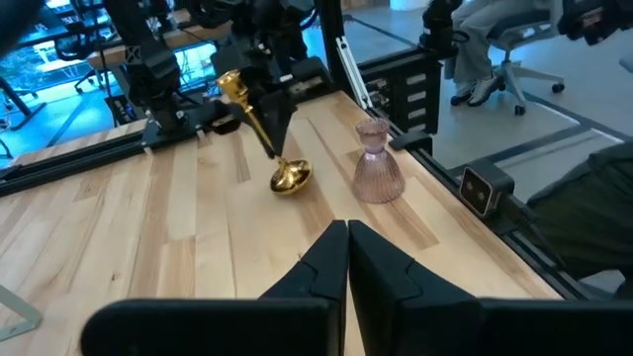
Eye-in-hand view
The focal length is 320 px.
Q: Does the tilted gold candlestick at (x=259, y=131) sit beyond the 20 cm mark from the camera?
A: yep
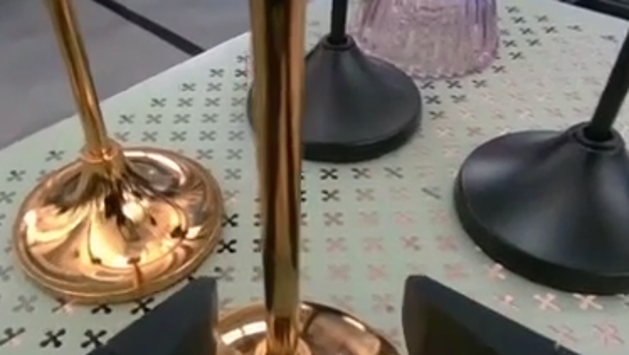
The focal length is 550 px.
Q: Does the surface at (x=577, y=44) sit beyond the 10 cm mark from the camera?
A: yep
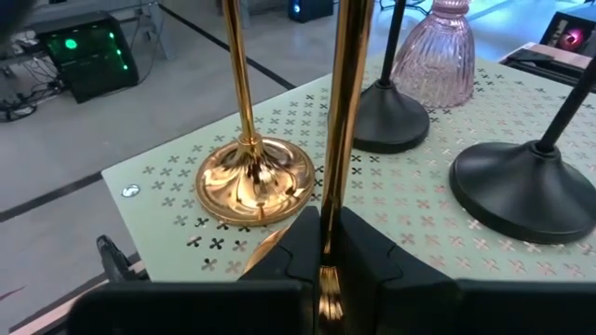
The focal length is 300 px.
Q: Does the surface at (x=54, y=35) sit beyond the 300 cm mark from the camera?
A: nope
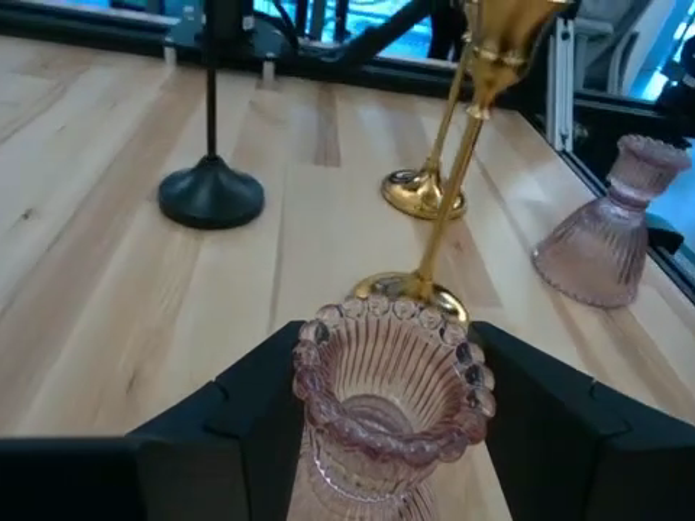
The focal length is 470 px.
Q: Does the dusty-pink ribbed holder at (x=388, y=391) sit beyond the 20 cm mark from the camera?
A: nope
